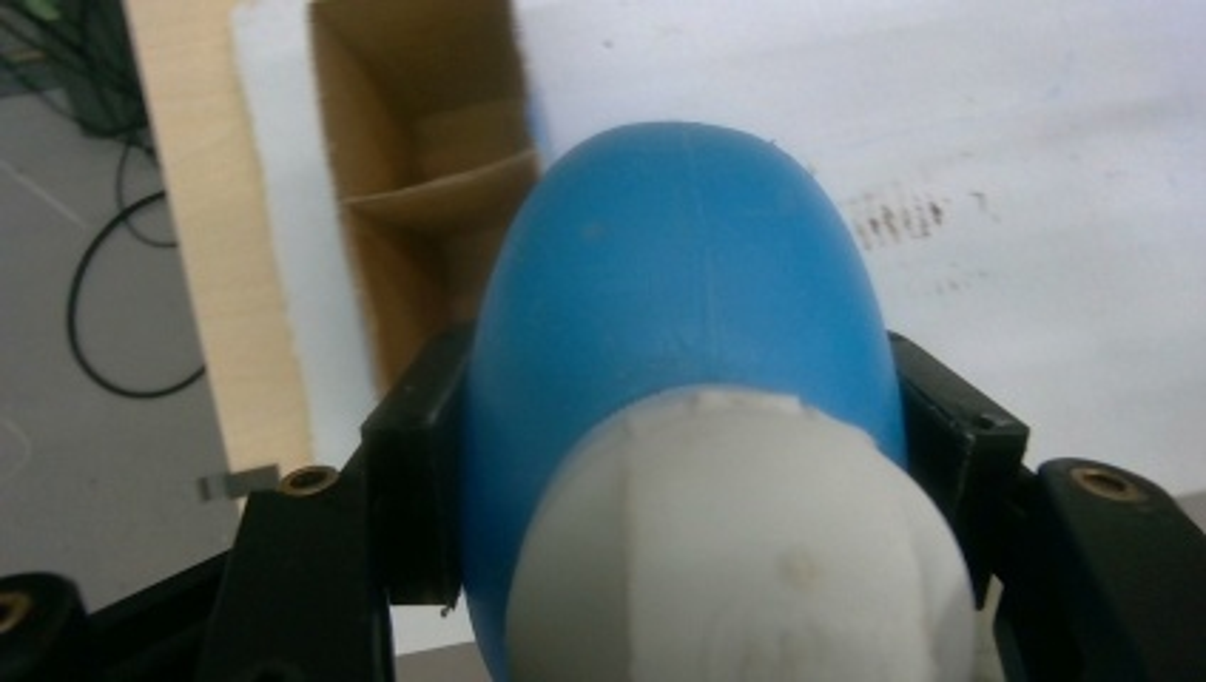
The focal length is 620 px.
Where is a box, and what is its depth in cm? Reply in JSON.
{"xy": [419, 66], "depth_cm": 38.2}
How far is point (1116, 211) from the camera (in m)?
0.440
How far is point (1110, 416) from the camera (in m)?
0.441
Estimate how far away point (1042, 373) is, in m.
0.443
